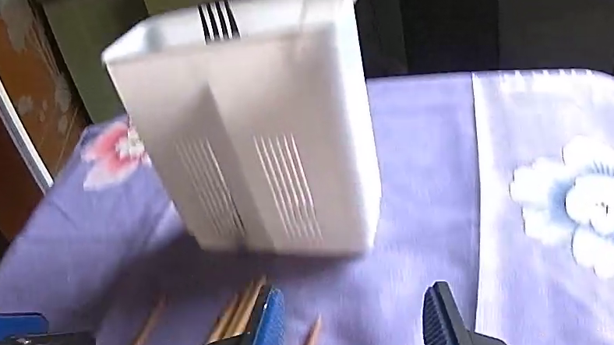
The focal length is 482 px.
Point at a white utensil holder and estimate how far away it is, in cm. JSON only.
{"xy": [257, 132], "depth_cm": 25.7}
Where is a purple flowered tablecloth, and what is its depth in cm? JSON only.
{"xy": [586, 333], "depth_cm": 23.4}
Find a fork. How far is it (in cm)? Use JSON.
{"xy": [216, 19], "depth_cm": 27.9}
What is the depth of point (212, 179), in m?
0.290
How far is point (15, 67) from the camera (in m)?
1.217
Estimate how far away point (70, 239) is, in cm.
37.8
